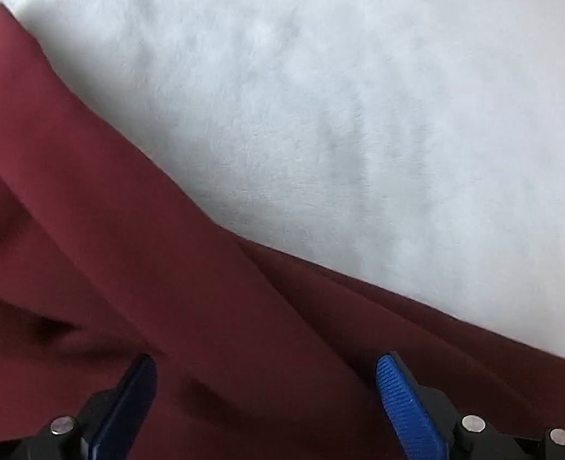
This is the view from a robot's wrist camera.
How far away does the pants seen at (102, 276) sit from the point where this was shot? No need to be exact.
114 mm
Could you estimate how far the spot at (293, 86) is from the camera? No need to be exact.
190 mm
What is the distance between the pants seen at (102, 276) and the spot at (293, 86), measured point to point? No need to be exact.
146 mm
Estimate how far from the lens the spot at (296, 130) is. No need to be exact.
180 mm
